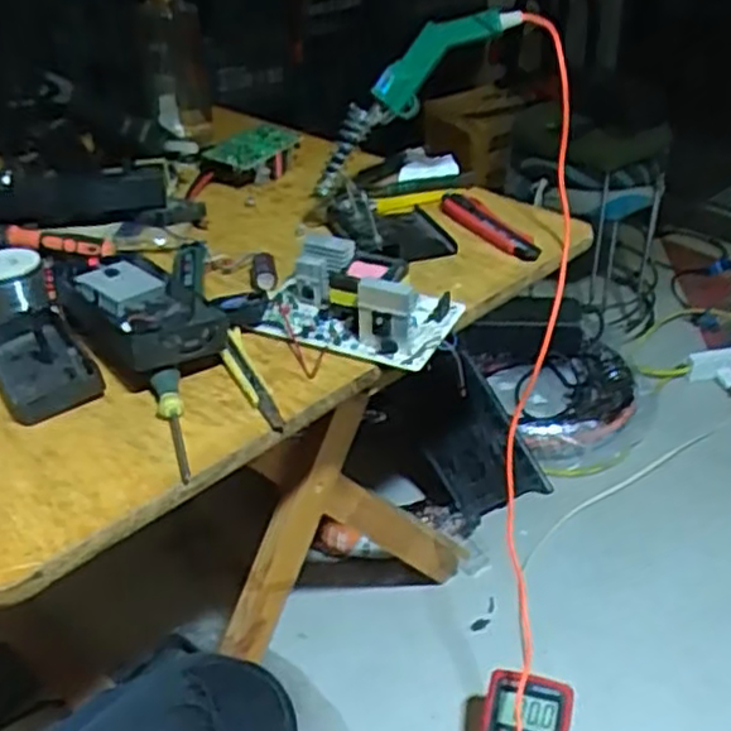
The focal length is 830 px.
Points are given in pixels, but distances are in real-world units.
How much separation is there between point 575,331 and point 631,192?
0.263 meters

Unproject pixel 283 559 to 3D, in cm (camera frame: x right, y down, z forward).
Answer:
(-8.1, 19.2, 82.0)

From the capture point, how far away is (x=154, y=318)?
654mm

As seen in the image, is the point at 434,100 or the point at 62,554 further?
the point at 434,100

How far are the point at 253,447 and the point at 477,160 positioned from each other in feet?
4.304

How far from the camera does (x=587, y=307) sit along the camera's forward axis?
1.525 metres

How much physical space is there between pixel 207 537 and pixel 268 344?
58.2 cm

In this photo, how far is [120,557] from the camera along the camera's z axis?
3.854 ft

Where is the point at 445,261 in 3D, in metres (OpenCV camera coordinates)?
(0.076, -0.098, 0.793)

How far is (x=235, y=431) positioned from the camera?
592mm

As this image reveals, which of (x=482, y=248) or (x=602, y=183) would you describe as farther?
(x=602, y=183)

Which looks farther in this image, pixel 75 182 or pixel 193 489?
pixel 75 182

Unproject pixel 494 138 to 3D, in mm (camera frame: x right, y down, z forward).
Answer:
(259, -457, 1679)

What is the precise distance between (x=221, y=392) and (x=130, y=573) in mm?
652

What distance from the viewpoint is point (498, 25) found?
0.743m

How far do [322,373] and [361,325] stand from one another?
2.03 inches

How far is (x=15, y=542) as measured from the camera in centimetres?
50.8

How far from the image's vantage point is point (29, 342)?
663 mm

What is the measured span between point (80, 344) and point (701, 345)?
1312 mm

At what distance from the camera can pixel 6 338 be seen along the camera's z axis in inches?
26.57

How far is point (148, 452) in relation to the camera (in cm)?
57.4

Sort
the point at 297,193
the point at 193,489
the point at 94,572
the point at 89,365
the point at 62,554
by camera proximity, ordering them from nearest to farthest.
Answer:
the point at 62,554 < the point at 193,489 < the point at 89,365 < the point at 297,193 < the point at 94,572

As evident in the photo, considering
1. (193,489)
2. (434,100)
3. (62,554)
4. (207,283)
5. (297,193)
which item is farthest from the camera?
(434,100)
